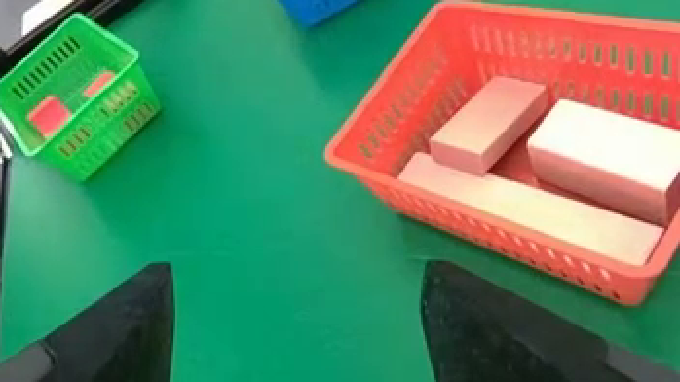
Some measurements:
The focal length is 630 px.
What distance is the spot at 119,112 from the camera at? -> around 46.3 cm
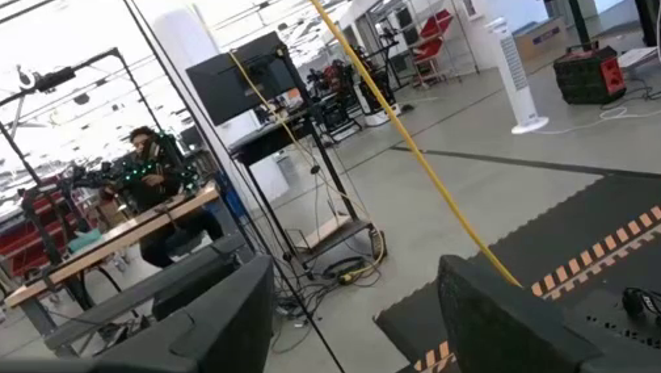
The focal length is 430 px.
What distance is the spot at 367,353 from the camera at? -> around 177.0 cm
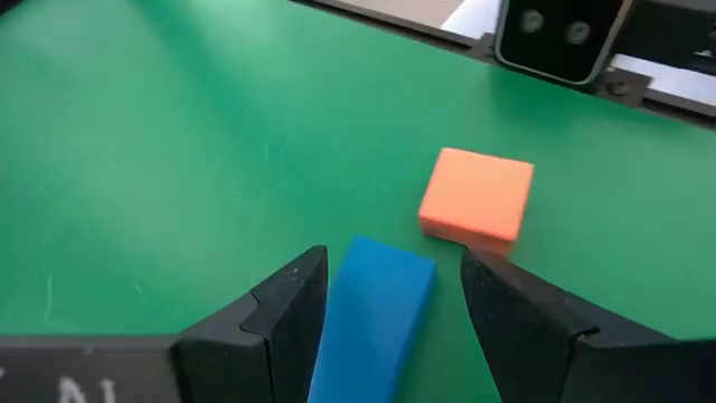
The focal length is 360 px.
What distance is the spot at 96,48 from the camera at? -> around 24.0 cm
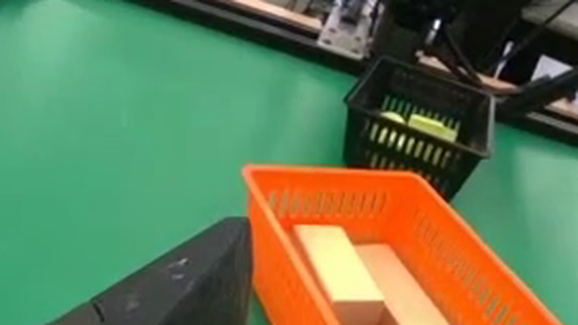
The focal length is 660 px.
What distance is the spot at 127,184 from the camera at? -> around 40.8 cm
